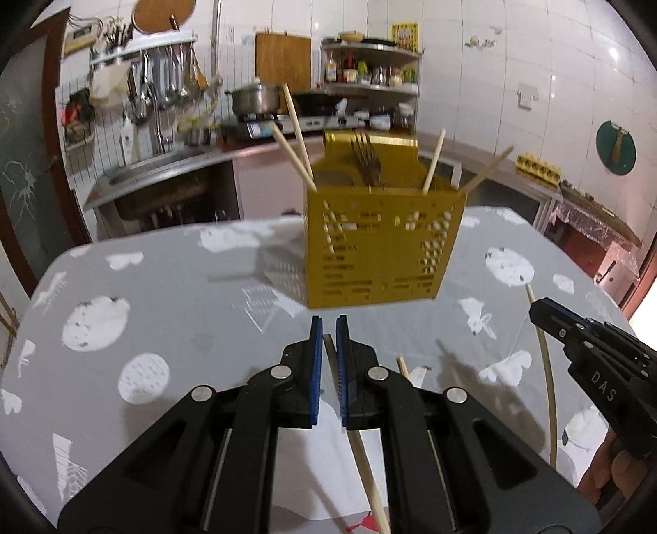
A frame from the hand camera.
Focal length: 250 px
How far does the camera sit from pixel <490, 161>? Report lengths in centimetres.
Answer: 106 centimetres
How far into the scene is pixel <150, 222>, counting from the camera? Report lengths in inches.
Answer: 46 inches
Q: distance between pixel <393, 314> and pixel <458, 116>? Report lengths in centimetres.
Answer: 181 centimetres
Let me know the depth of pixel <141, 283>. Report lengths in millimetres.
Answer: 270 millimetres
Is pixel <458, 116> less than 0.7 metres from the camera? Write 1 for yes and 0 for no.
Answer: 0
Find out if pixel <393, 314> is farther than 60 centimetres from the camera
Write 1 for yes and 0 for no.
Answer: 0
